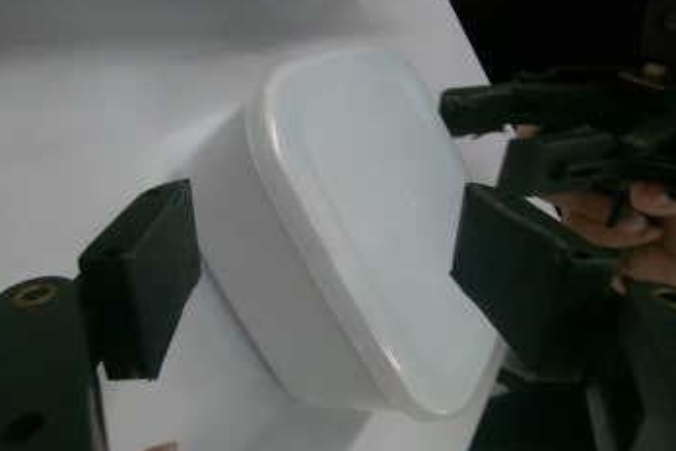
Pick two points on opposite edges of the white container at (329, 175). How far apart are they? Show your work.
Real size ≈ 11.2 cm
Edge pixels: (307, 59), (368, 409)
Apparent size = √((368 - 307)² + (409 - 59)²) = 355 px
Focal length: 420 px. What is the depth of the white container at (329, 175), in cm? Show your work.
Distance = focal length × real size / apparent size = 420 × 11.2 / 355 = 13.3 cm
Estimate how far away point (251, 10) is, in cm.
22.8
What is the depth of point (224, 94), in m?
0.195
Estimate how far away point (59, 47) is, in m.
0.146
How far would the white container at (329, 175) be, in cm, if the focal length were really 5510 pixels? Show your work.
Distance = focal length × real size / apparent size = 5510 × 11.2 / 355 = 173.8 cm
